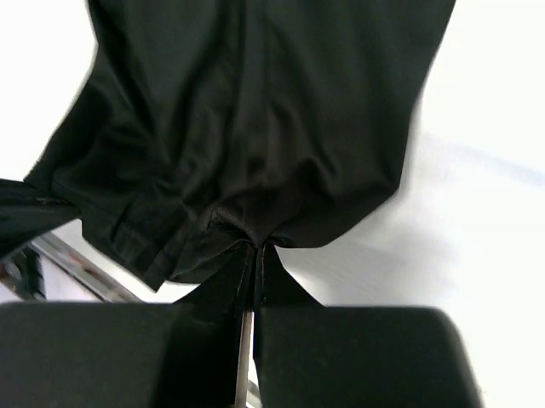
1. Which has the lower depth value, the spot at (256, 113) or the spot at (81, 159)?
Of the spot at (81, 159) and the spot at (256, 113), the one nearer the lens is the spot at (256, 113).
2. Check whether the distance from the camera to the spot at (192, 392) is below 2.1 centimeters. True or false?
false
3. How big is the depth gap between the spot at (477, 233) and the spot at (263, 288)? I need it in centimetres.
From the viewpoint, the spot at (477, 233) is farther than the spot at (263, 288) by approximately 6.2 centimeters.
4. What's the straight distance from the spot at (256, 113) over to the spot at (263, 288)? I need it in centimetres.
The spot at (263, 288) lies at a distance from the spot at (256, 113) of about 11.2 centimeters.
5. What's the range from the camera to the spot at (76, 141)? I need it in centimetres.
From where the picture was taken, the spot at (76, 141) is about 20.9 centimeters away.
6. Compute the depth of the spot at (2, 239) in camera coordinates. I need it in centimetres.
As far as I can tell, the spot at (2, 239) is 18.2 centimeters from the camera.
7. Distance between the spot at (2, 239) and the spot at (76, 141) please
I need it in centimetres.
As the crow flies, the spot at (2, 239) to the spot at (76, 141) is 7.0 centimeters.
